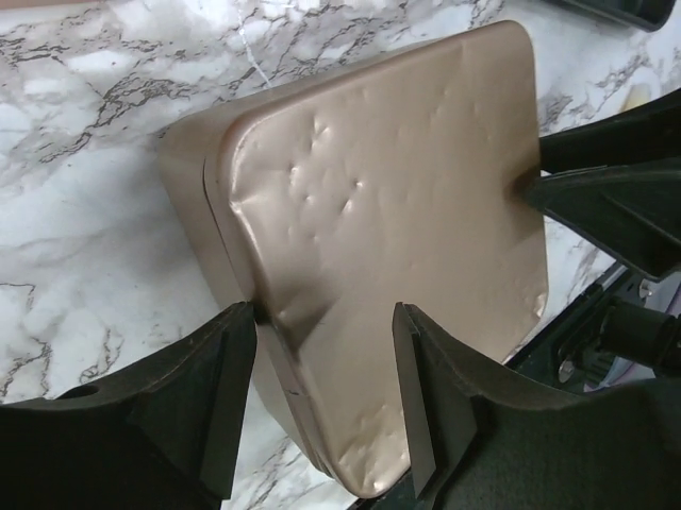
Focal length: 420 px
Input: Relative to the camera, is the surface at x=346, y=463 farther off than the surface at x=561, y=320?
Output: No
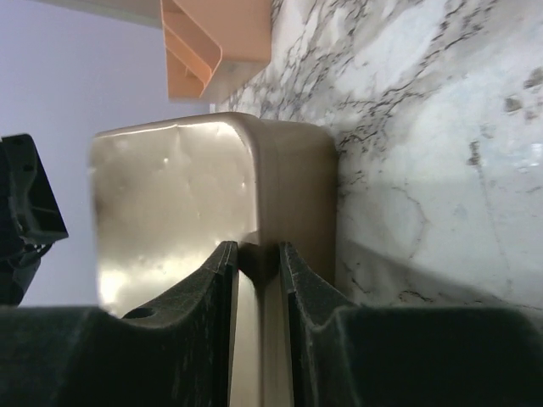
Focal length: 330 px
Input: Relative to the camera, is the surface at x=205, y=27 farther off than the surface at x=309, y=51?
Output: Yes
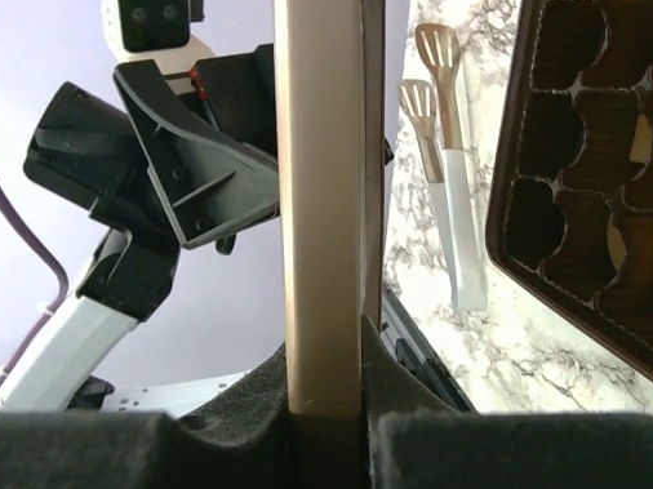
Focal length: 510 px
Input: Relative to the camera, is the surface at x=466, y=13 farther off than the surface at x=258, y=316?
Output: No
